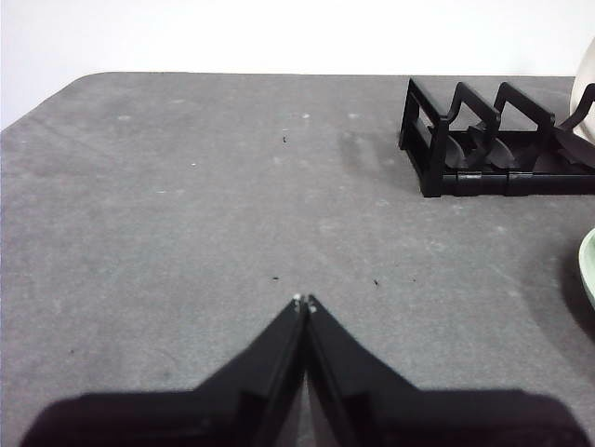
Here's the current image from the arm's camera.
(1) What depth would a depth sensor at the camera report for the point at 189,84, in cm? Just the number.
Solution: 67.7
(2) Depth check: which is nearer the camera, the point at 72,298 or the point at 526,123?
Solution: point at 72,298
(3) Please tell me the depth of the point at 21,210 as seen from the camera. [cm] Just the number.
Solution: 37.2
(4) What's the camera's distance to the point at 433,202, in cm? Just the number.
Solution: 39.4
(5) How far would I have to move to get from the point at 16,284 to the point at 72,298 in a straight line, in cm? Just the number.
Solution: 4.8
